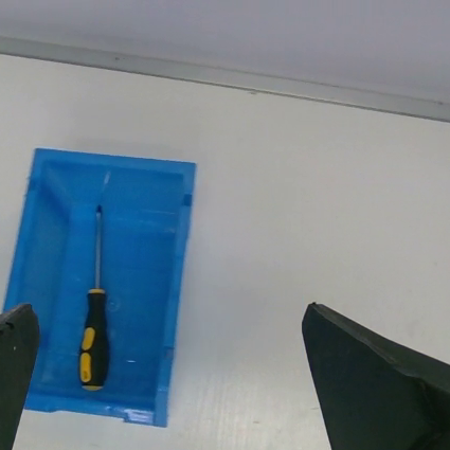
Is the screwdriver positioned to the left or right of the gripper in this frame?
left

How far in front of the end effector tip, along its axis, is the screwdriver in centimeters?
15.0

